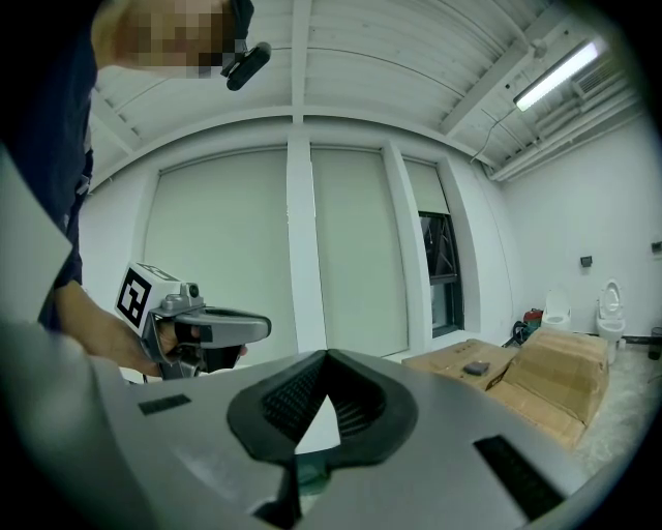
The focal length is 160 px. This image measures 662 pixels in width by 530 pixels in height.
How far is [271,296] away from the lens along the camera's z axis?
45.21 inches

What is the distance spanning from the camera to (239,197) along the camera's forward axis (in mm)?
1169

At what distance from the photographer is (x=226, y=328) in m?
0.143

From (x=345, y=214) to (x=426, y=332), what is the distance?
120.1 cm

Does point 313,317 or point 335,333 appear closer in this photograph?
point 313,317

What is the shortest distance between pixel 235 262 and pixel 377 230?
120.8cm

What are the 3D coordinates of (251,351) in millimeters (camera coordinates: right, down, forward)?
(-625, 642, 1077)

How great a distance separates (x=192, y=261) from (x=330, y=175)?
55.82 inches

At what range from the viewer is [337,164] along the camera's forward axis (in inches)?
52.36

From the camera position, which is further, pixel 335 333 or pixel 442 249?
pixel 442 249

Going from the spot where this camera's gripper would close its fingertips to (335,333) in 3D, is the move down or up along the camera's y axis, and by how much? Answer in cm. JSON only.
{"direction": "down", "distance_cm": 44.1}

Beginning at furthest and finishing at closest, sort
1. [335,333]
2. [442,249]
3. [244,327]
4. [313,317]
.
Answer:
[442,249]
[335,333]
[313,317]
[244,327]

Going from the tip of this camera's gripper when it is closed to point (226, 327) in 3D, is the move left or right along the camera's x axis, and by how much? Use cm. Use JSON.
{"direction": "left", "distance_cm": 10.5}

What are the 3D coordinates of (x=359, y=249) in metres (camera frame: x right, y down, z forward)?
(0.233, -0.166, 1.265)

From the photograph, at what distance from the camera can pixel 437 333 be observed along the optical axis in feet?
4.913

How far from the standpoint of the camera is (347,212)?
128.4cm

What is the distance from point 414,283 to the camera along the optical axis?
123.1 centimetres

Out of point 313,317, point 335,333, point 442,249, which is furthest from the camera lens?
point 442,249

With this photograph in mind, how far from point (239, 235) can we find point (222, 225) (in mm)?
188

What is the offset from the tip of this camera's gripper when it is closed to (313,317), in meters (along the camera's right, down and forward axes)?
(-0.110, 0.269, 0.931)

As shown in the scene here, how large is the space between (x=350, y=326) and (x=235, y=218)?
128.8cm

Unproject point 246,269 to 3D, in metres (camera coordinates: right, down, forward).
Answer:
(-0.659, -0.004, 1.134)

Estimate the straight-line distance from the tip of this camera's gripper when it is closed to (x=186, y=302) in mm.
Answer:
186

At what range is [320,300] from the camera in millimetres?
1060

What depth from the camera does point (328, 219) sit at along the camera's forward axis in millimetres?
1249

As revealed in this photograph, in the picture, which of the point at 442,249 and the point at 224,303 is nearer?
the point at 224,303

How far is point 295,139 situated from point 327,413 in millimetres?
1943
